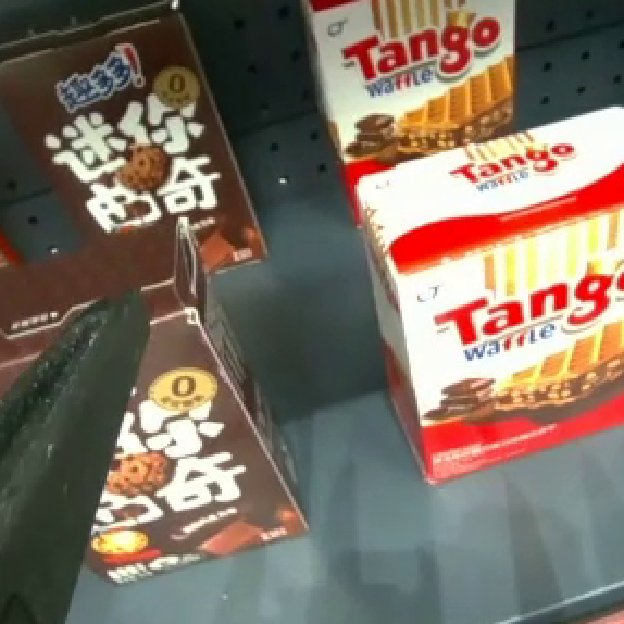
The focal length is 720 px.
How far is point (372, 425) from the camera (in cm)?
34.5
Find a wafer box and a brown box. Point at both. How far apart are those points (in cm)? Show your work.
Wafer box: pixel (525, 227), depth ≈ 21.4 cm
Brown box: pixel (90, 66), depth ≈ 31.5 cm
Gap in the image plane ≈ 19.3 cm
Depth gap = 31.5 − 21.4 = 10.1 cm
Total distance = √(gap in the image plane² + depth gap²) = √(19.3² + 10.1²) = 21.8 cm
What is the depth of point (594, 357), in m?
0.276
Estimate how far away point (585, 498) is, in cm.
30.8
